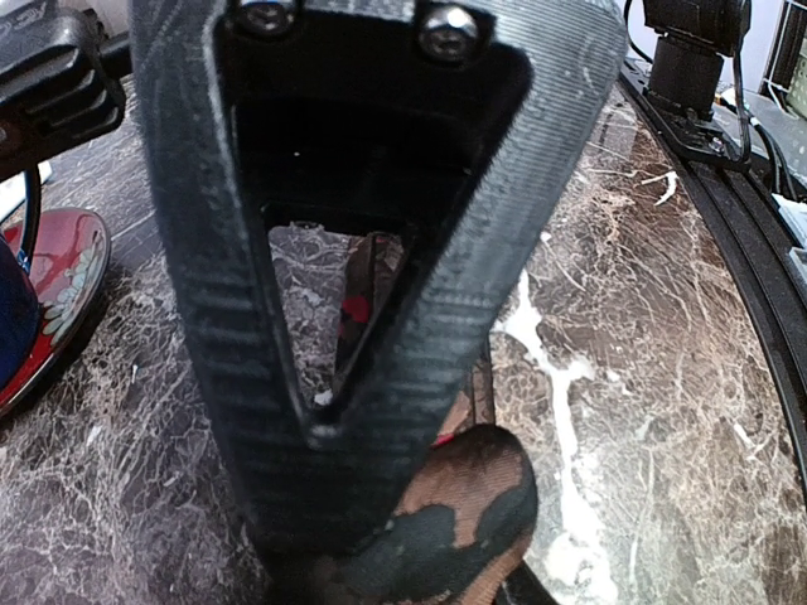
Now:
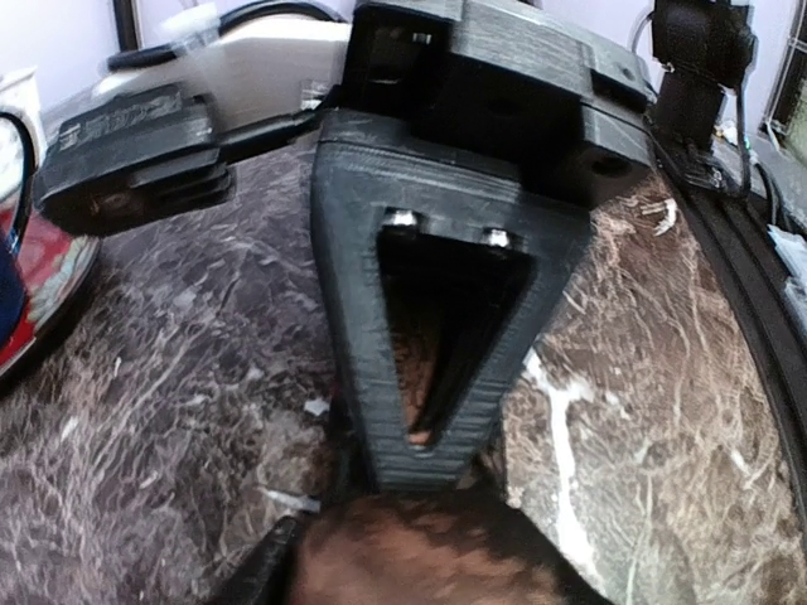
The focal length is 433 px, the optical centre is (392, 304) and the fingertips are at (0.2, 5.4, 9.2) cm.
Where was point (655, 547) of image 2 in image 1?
[657, 522]
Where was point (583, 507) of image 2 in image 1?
[585, 484]
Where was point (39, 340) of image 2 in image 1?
[57, 354]
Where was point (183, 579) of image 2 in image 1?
[209, 570]
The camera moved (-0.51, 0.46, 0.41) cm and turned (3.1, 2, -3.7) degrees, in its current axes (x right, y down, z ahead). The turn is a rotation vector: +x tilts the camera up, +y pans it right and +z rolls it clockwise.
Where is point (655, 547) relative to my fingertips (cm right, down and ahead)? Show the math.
Match in image 1: (657, 522)
Lens distortion: too large to triangulate
Depth ≈ 9.4 cm
Right of the camera ≈ 7.5 cm
Down from the camera ≈ 7.0 cm
Offset = (right, down, depth) - fingertips = (7.5, 7.0, 9.4) - (0.2, 5.4, 9.2) = (7.3, 1.6, 0.2) cm
Between the fingers? no
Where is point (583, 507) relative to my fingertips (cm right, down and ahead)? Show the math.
Match in image 1: (585, 484)
Lens distortion: too large to triangulate
Depth ≈ 10.6 cm
Right of the camera ≈ 5.4 cm
Down from the camera ≈ 5.8 cm
Offset = (right, down, depth) - fingertips = (5.4, 5.8, 10.6) - (0.2, 5.4, 9.2) = (5.2, 0.4, 1.4) cm
Between the fingers? no
